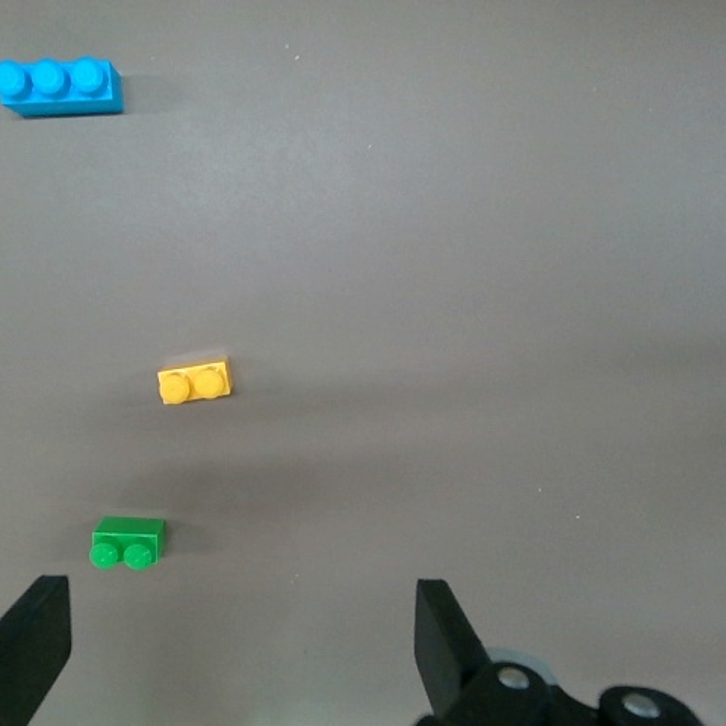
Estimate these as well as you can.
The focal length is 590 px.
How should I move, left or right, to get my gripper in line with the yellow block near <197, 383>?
Left.

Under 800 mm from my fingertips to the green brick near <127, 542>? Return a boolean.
True

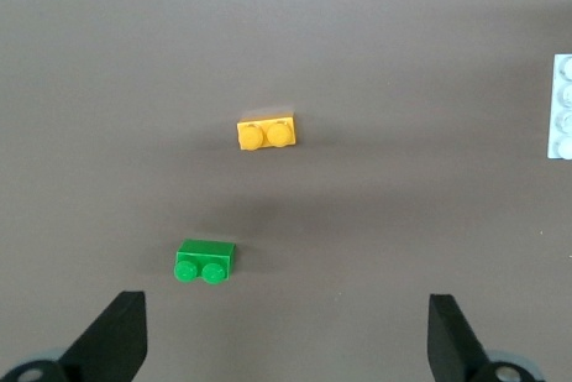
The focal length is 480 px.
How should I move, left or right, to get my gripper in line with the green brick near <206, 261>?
Left.

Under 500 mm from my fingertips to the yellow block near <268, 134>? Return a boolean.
True

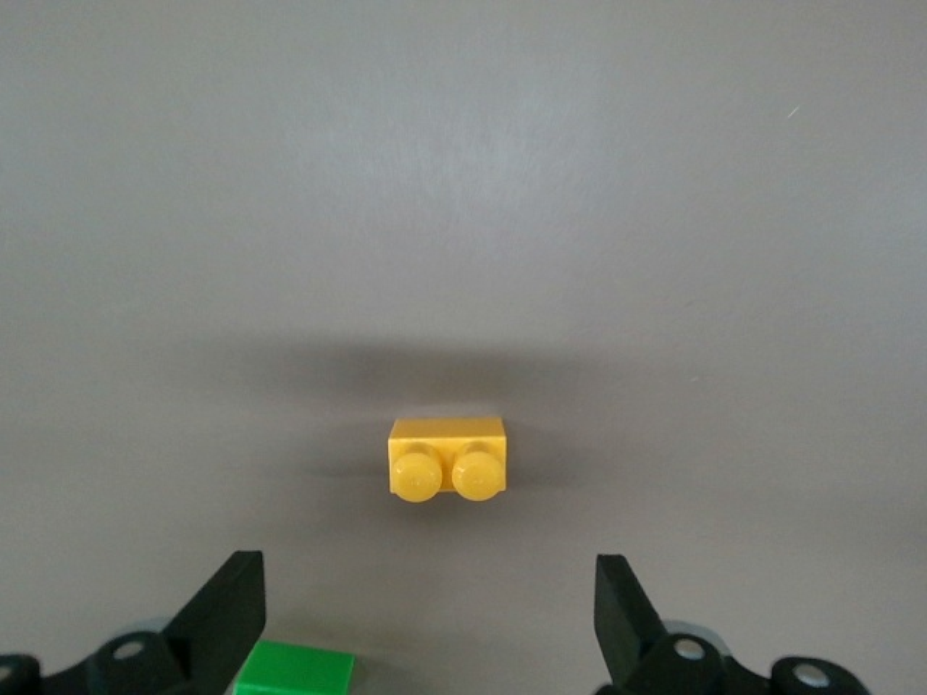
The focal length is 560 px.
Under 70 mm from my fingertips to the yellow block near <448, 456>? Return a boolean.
False

